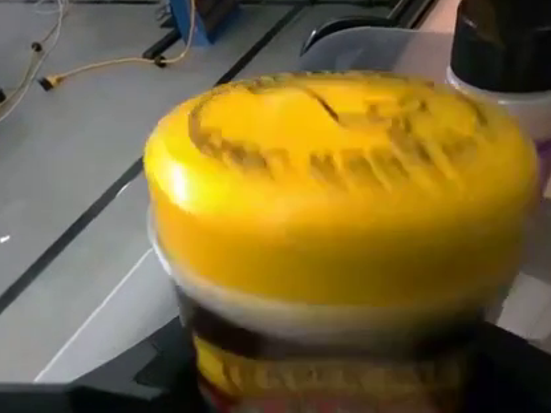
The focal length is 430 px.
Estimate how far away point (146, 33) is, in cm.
267.9
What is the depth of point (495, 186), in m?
0.055
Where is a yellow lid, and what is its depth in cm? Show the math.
Pixel: (341, 182)
Opposite edges: (149, 181), (534, 196)
Size in pixels = √((534 − 149)² + (196 − 181)²) = 385 px
Physical size ≈ 5.2 cm
Distance from the camera = focal length × physical size ÷ size in pixels = 430 × 5.2 ÷ 385 = 5.8 cm
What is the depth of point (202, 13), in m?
2.271
